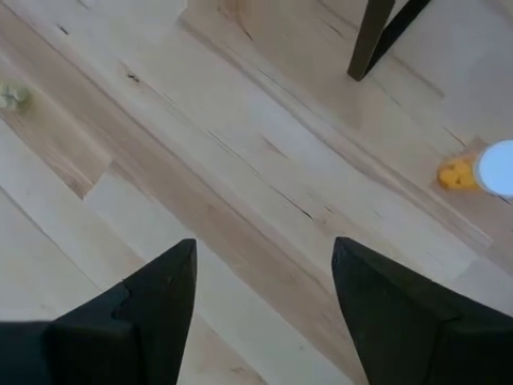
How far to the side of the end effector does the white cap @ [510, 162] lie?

right by 12.0 cm

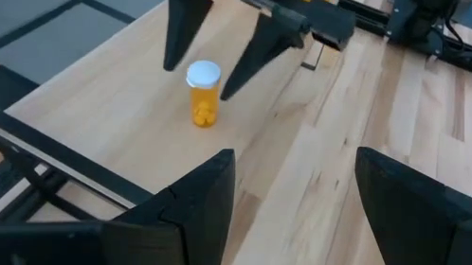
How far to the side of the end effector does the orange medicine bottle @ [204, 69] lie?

left by 6.1 cm

